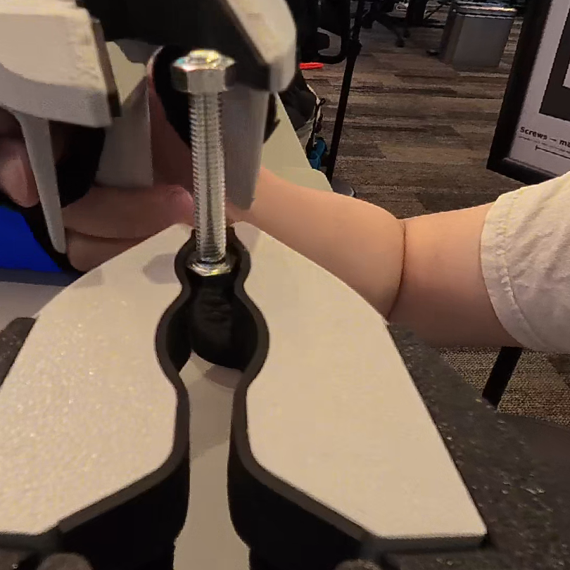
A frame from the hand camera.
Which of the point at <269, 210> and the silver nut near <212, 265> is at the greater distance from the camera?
point at <269, 210>
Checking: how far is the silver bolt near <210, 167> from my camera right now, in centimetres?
10.2
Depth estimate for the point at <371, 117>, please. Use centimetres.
312.6
